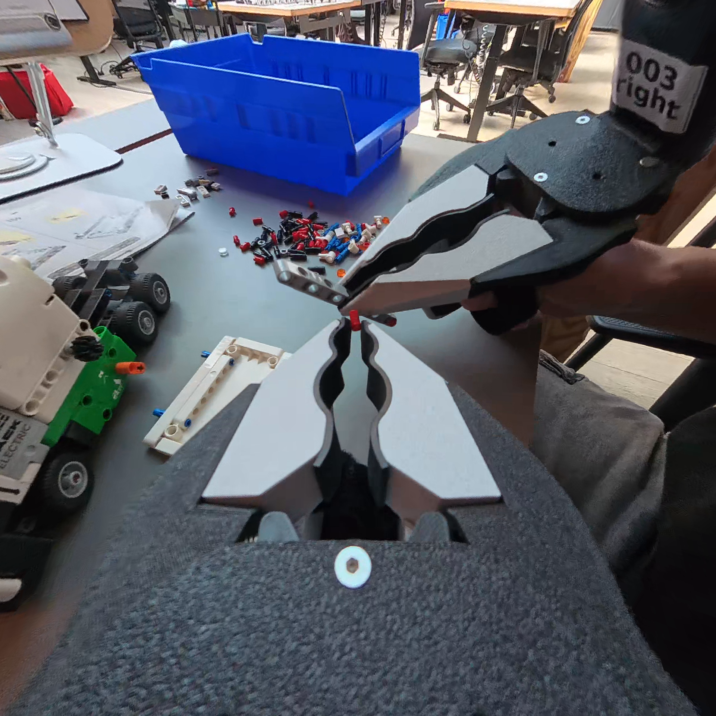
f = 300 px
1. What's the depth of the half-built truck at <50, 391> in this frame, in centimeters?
14.1 centimeters.
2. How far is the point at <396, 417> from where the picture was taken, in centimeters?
8.4 centimeters.
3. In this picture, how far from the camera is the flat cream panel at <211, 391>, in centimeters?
19.8 centimeters.
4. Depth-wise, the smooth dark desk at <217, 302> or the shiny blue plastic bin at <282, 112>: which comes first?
The smooth dark desk.
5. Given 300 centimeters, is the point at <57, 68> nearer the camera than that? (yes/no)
No.
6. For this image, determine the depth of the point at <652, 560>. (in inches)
8.6 inches.
